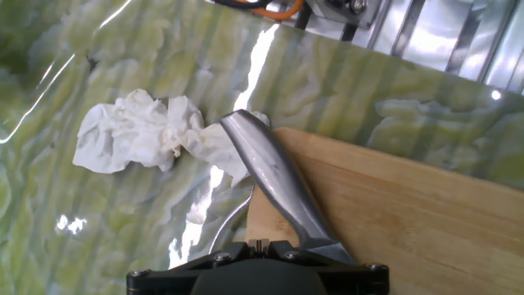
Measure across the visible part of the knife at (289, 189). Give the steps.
True size ≈ 2.8 cm
Endpoints: (271, 201), (304, 181)
Size in the image = √((304 − 271)² + (201 − 181)²) = 39 px
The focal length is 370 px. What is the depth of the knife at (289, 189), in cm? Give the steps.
Depth = focal length × true size ÷ size in the image = 370 × 2.8 ÷ 39 = 26.6 cm
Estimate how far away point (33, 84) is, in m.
0.402
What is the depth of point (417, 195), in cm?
24.8
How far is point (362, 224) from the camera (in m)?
0.259
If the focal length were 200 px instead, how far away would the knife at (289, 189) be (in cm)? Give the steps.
Depth = focal length × true size ÷ size in the image = 200 × 2.8 ÷ 39 = 14.4 cm
